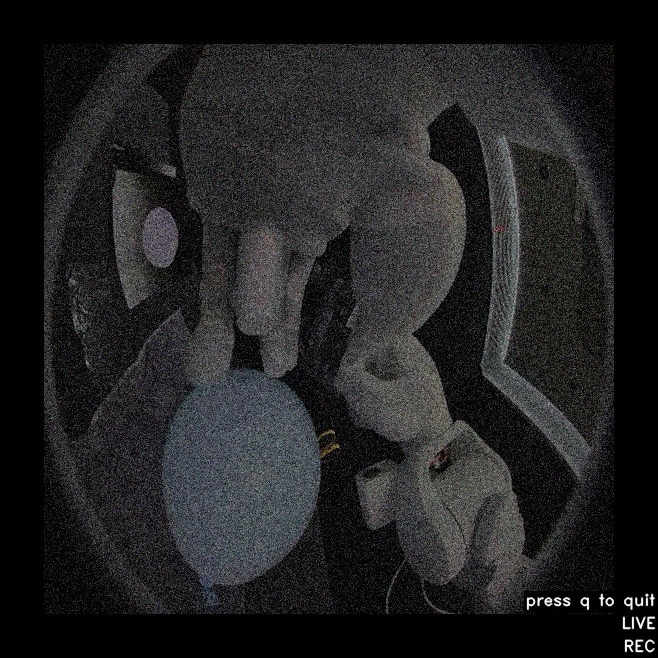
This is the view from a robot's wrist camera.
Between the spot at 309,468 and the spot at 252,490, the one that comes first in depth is the spot at 252,490.
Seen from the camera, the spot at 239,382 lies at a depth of 136 millimeters.
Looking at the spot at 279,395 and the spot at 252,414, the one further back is the spot at 279,395.
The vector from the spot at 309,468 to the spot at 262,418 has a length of 56 millimeters.
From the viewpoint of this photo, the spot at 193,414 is 101 millimeters away.
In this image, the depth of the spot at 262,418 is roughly 120 millimeters.
